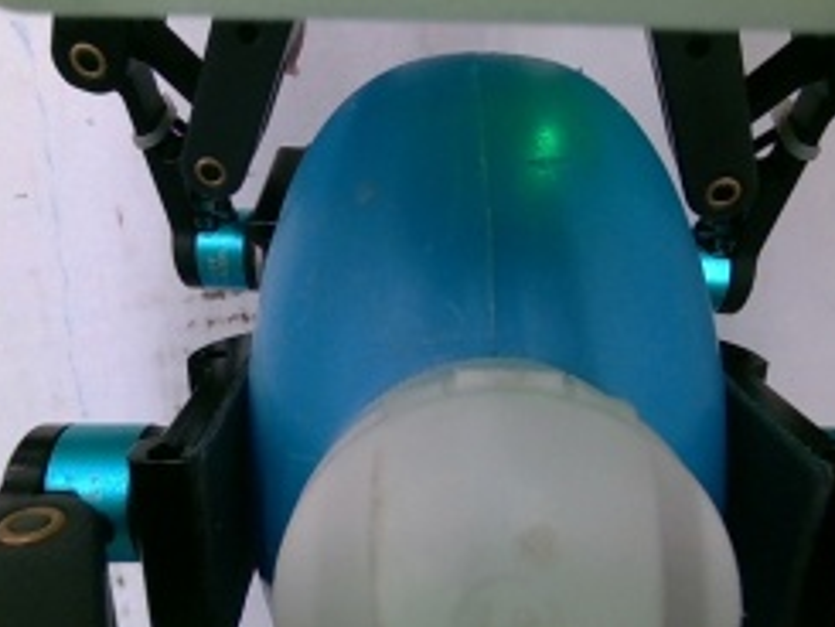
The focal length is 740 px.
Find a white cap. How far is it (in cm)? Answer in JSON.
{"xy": [506, 591], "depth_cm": 5.8}
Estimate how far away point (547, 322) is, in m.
0.078
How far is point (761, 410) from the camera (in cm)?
8.8
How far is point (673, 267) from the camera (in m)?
0.087
